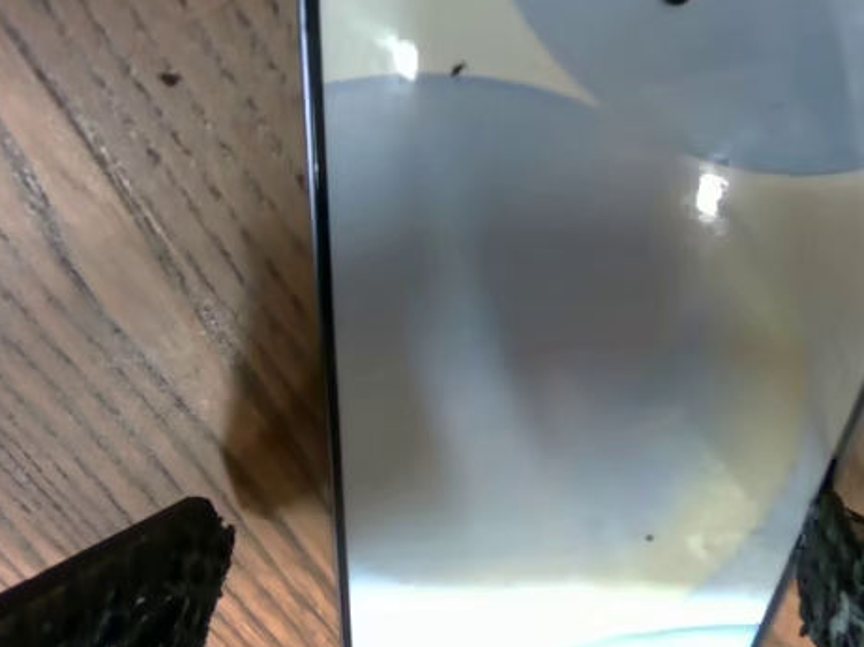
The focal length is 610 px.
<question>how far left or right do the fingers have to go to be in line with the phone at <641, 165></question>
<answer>right: 1.5 cm</answer>
